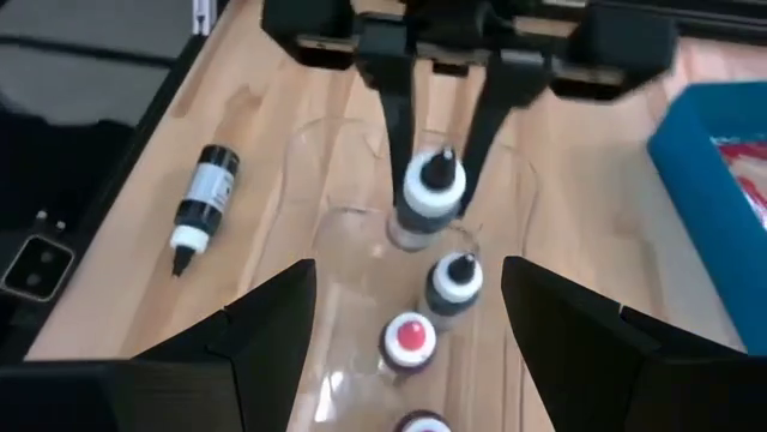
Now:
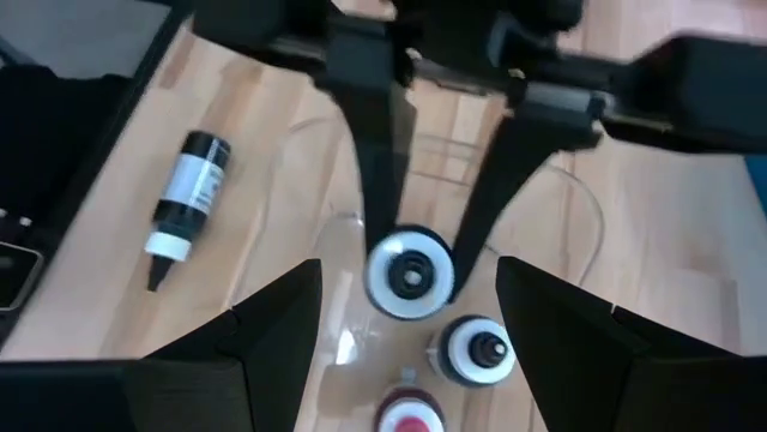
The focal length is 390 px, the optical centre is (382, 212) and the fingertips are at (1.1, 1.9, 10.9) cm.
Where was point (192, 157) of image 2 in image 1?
[209, 165]
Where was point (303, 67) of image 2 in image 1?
[330, 64]
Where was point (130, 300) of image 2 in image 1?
[154, 289]
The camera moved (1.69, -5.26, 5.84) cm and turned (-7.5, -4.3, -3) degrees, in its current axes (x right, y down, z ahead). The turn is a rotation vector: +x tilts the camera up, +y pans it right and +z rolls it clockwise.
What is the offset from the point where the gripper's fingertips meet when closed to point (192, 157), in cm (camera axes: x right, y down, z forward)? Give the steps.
Match in image 1: (209, 165)
Lens distortion: small
With the camera's turn undone = (209, 165) rotated by (7.5, 4.3, 3) degrees = (243, 106)
Shift in x = 243 - 192 = 51 px
Pixels from centre = 243 - 382 = -139 px
Depth = (focal length * move right - pixels from centre * move ahead) / shift = (390 * 1.69 - (-139) * 5.84) / 51 = (659.1 - (-811.76)) / 51 = 1470.86 / 51 = 28.8 cm
Right of the camera: about -14.2 cm
Down from the camera: about -4.1 cm
From the fingertips = (right, down, depth) - fingertips = (-14.2, -4.1, 28.8) - (1.1, 1.9, 10.9) = (-15.3, -6.0, 17.9) cm
If I closed now, would that point be between the fingertips? no
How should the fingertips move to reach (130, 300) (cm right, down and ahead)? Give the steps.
Match in image 1: (154, 289)
Lens distortion: small
With the camera's turn undone = (154, 289) rotated by (7.5, 4.3, 3) degrees = (192, 224)
Shift in y = 224 - 300 = -76 px
Pixels from centre = 224 - 212 = 12 px
Depth = (focal length * move down - pixels from centre * move ahead) / shift = (390 * (-5.26) - 12 * 5.84) / (-76) = (-2051.4 - 70.08) / (-76) = -2121.48 / (-76) = 27.9 cm
Right of the camera: about -18.3 cm
Down from the camera: about 6.4 cm
From the fingertips = (right, down, depth) - fingertips = (-18.3, 6.4, 27.9) - (1.1, 1.9, 10.9) = (-19.4, 4.5, 17.0) cm
If I closed now, would that point be between the fingertips? no
